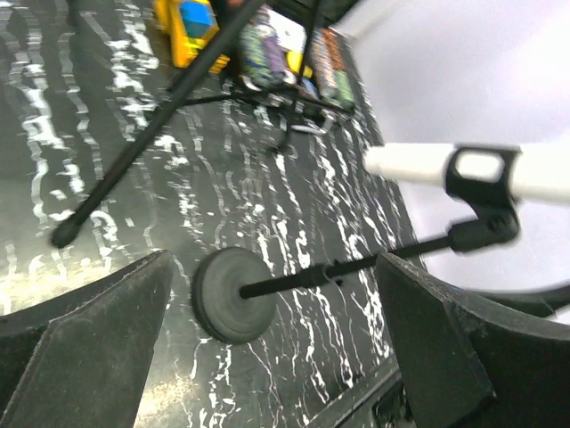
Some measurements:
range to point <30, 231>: 30.1 cm.
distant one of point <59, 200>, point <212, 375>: Point <212, 375>.
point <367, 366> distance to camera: 55.6 cm.
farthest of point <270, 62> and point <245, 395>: Point <270, 62>.
